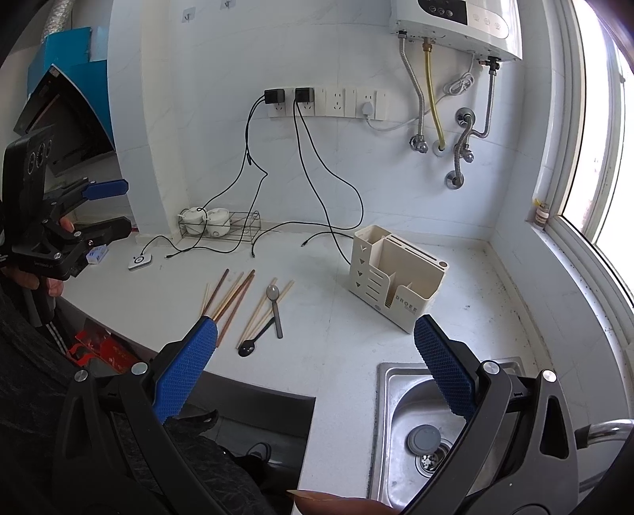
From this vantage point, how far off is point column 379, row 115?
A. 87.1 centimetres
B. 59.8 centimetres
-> B
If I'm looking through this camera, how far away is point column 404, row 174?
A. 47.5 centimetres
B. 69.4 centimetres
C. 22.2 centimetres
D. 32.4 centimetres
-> B
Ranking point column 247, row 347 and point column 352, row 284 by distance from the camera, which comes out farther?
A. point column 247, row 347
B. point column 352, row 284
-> B
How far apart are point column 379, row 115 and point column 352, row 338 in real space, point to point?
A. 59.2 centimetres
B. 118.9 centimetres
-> A
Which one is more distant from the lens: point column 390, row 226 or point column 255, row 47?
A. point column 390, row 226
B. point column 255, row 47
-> A
